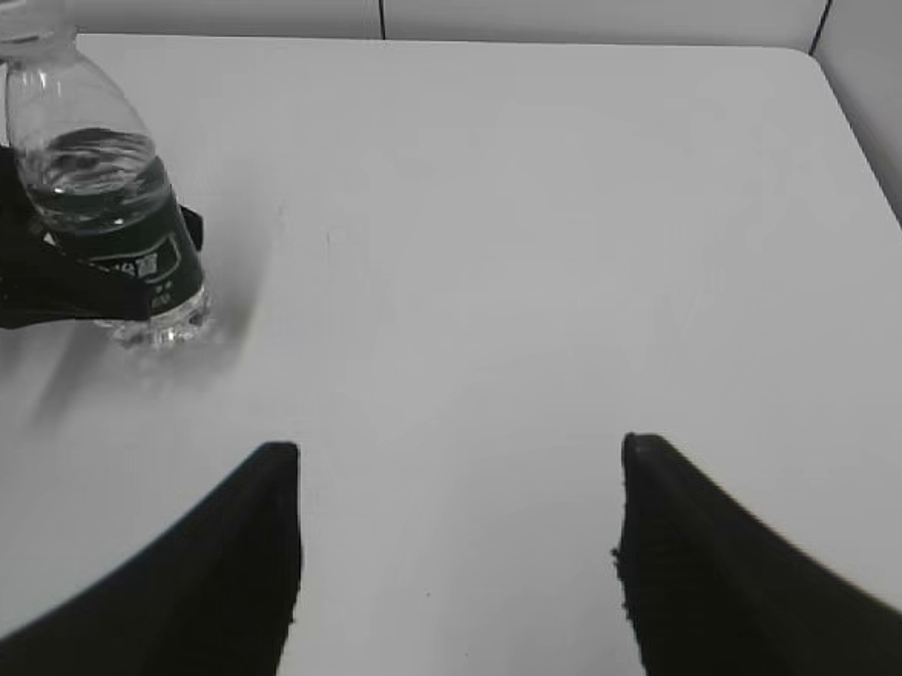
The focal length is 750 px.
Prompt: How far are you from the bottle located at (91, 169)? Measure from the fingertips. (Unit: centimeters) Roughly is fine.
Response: 29

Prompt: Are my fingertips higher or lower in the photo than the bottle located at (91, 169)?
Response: lower

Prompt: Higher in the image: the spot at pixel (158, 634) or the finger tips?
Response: the finger tips

